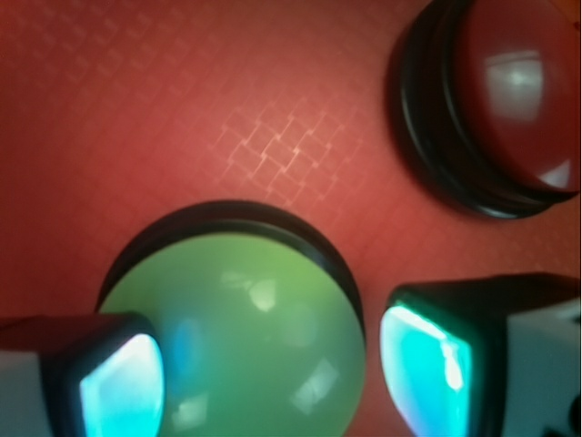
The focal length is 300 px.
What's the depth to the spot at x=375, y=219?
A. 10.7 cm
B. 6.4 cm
A
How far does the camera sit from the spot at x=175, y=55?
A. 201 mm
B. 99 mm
B
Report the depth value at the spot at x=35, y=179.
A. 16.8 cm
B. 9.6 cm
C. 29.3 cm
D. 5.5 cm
B
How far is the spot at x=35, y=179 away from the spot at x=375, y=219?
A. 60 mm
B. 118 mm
B
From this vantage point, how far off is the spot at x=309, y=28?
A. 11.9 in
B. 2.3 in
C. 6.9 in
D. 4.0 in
D
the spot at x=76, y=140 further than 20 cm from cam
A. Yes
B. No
B
